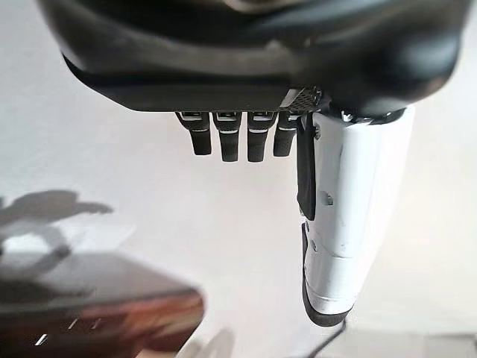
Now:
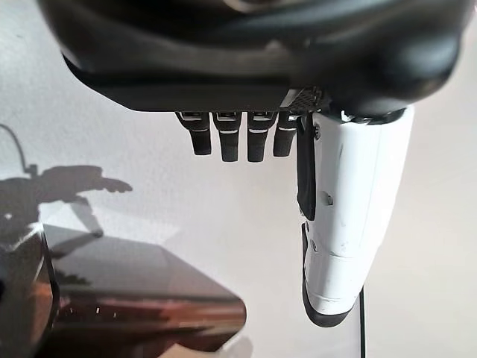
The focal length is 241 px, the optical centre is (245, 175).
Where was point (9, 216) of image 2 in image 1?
out of view
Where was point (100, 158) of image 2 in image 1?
[21, 153]
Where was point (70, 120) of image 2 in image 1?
out of view
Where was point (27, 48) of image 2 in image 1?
out of view
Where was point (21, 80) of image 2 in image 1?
out of view
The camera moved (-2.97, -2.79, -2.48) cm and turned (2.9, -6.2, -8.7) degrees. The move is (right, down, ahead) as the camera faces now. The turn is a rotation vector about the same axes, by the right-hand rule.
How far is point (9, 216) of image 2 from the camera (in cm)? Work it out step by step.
Match in image 1: out of view, so can't triangulate
Depth ≈ 29.6 cm
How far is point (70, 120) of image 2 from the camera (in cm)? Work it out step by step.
Match in image 1: out of view, so can't triangulate
Depth ≈ 35.4 cm
